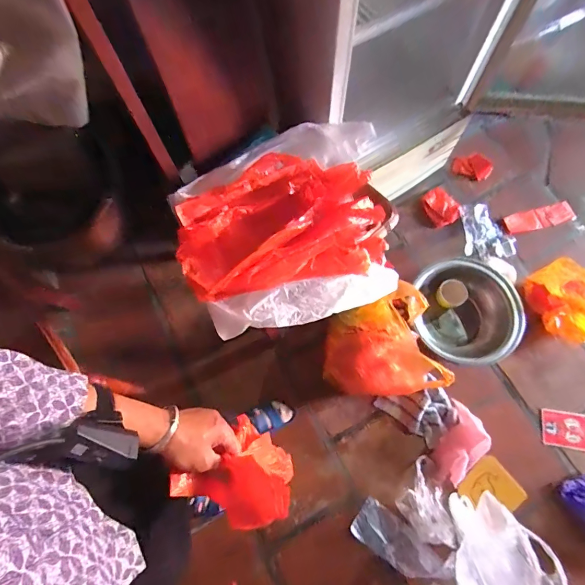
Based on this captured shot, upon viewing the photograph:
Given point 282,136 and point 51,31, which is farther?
point 282,136

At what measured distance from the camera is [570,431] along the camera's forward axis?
3.724 feet

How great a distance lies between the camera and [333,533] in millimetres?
1062

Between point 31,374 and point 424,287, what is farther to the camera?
point 424,287

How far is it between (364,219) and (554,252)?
2.980 ft

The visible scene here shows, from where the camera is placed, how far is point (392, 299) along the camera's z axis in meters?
1.121

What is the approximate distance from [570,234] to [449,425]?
0.854 metres

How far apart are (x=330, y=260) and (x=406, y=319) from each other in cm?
47.9

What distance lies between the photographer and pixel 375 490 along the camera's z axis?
1.111 meters

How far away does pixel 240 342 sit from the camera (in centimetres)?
123.9

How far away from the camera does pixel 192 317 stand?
1370 millimetres

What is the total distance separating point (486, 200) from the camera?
4.675ft

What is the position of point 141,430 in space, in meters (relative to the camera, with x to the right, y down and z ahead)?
(-0.166, 0.152, 0.400)

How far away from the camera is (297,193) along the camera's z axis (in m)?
0.847

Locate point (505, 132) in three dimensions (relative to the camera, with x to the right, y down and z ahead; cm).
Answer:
(103.7, -77.7, 176.5)

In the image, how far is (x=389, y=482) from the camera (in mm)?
1113

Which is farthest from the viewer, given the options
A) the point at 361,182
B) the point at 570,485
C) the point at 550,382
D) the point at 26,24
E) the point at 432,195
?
the point at 432,195

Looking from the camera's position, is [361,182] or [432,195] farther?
[432,195]

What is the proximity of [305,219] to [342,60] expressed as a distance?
37.2 cm

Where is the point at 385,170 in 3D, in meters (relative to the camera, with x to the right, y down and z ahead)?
(0.296, -0.389, 1.152)

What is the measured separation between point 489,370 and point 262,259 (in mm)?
973

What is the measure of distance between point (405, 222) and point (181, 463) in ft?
4.169

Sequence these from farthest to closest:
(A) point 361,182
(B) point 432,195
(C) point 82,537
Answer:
(B) point 432,195, (A) point 361,182, (C) point 82,537
